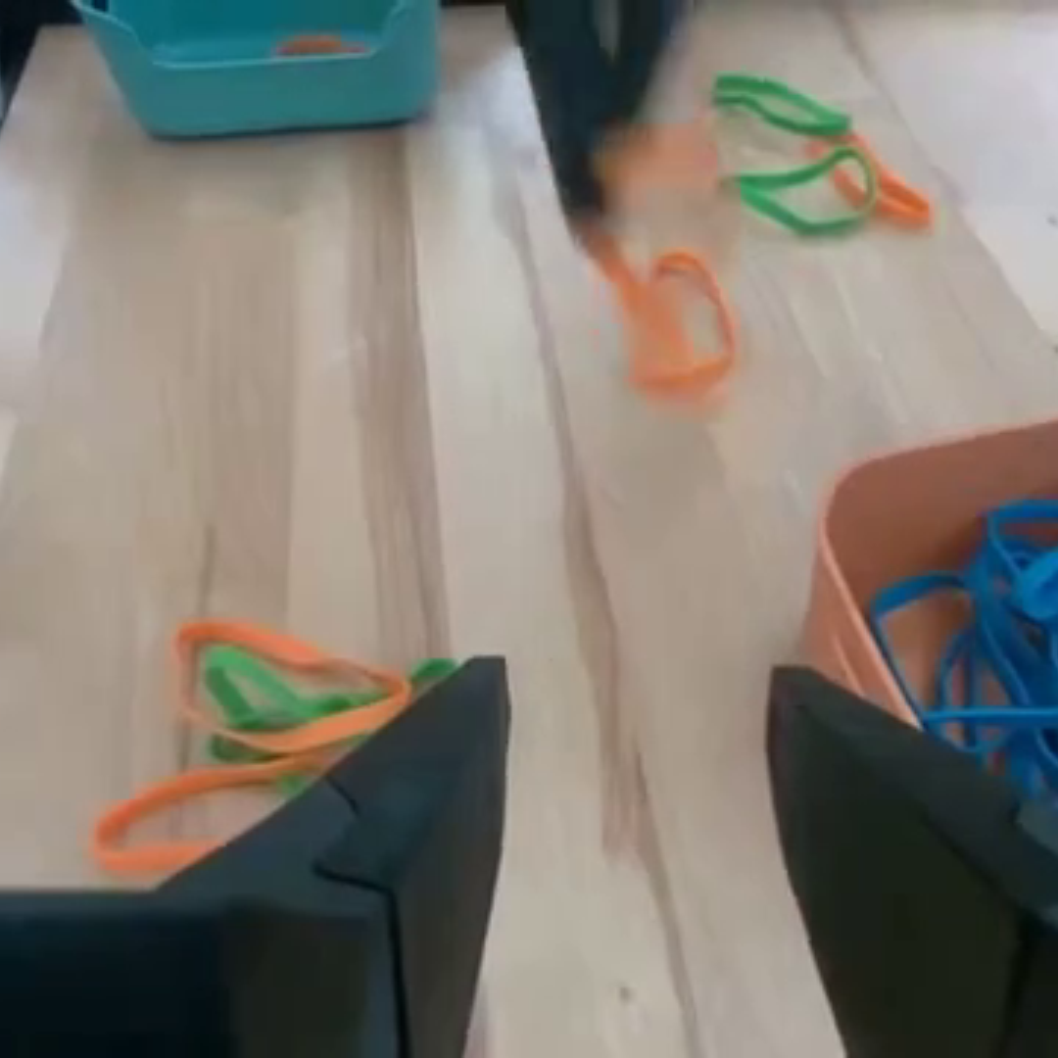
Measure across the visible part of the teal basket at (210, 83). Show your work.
Physical size ≈ 13.6 cm
Edges: (110, 69), (436, 69)
Size in the image = 436 − 110 = 326 px
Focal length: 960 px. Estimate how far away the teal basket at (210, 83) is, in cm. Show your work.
Depth = focal length × physical size ÷ size in the image = 960 × 13.6 ÷ 326 = 40.0 cm
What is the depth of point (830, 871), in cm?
8.7
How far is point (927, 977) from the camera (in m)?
0.071
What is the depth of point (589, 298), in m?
0.368
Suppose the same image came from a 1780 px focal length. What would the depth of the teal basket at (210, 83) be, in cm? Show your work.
Depth = focal length × physical size ÷ size in the image = 1780 × 13.6 ÷ 326 = 74.3 cm
